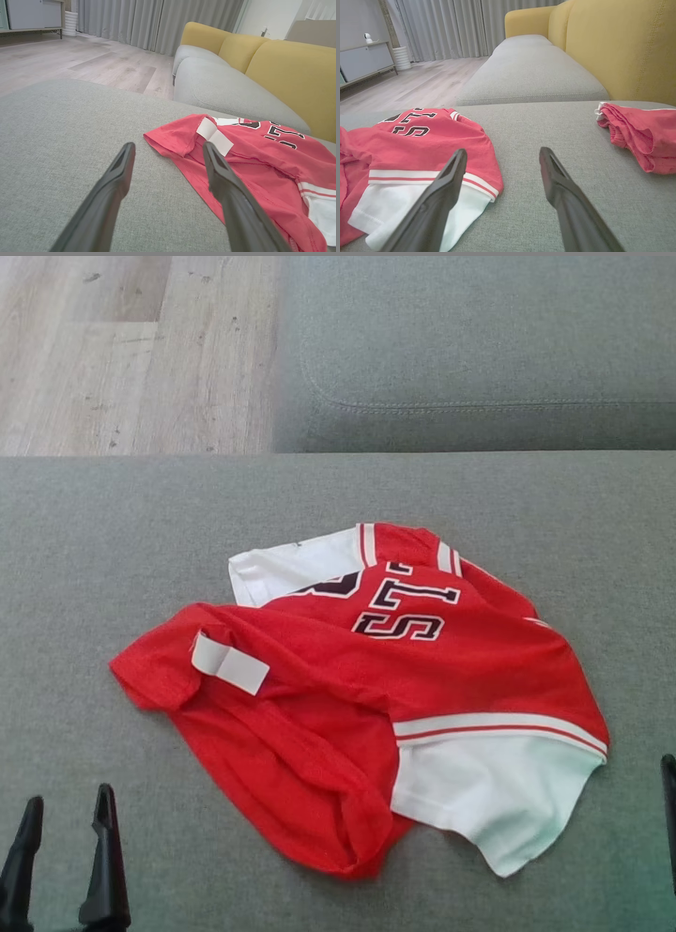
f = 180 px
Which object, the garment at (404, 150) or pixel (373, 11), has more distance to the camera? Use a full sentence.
Of the garment at (404, 150) and pixel (373, 11), the camera is farther from pixel (373, 11).

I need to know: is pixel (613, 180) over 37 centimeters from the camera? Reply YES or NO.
NO

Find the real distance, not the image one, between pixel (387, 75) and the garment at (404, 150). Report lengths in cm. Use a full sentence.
In the real scene, pixel (387, 75) and the garment at (404, 150) are separated by 337.8 centimeters, point to point.

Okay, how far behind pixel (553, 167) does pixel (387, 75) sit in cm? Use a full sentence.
Along the optical axis, pixel (387, 75) is offset behind pixel (553, 167) by 283.4 centimeters.

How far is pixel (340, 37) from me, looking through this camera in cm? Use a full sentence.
In this image, the depth of pixel (340, 37) is roughly 229.6 centimeters.

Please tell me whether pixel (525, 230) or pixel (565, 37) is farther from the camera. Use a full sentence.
Of pixel (525, 230) and pixel (565, 37), the more remote from the camera is pixel (565, 37).

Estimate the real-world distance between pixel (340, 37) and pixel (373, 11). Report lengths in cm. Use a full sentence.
distance from pixel (340, 37) to pixel (373, 11) is roughly 84.9 centimeters

